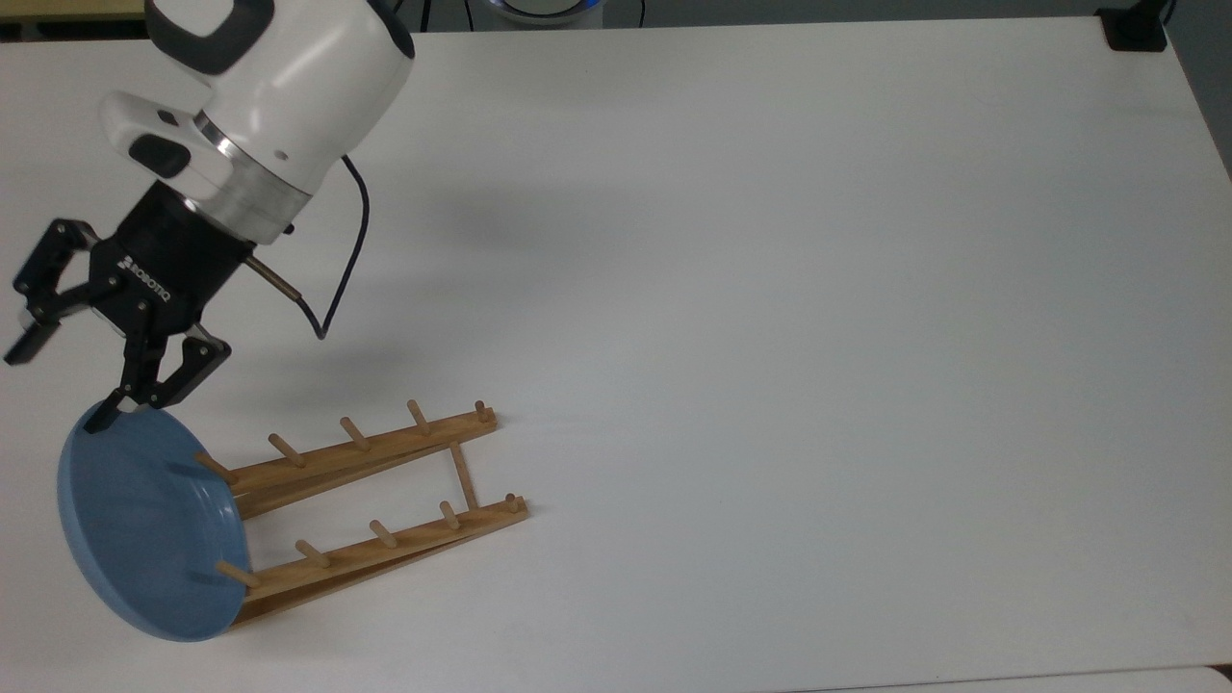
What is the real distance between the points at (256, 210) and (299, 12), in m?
0.127
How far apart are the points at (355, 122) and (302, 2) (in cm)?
7.8
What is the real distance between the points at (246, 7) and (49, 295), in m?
0.242
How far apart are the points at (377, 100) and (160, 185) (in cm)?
15.1
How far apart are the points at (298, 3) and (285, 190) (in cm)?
11.7
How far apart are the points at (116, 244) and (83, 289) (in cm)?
3.6
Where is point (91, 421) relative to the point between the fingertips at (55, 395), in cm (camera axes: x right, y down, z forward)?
3.1, 1.7, -0.9
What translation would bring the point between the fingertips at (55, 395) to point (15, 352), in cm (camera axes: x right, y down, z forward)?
-1.8, -2.9, -1.4
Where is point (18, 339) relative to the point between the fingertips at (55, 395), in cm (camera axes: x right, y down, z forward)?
-1.5, -3.9, -1.4
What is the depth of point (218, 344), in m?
0.593
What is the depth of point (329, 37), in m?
0.535
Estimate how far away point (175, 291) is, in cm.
57.8
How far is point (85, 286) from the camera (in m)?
0.572
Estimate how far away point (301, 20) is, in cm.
53.7
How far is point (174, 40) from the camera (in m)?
0.559
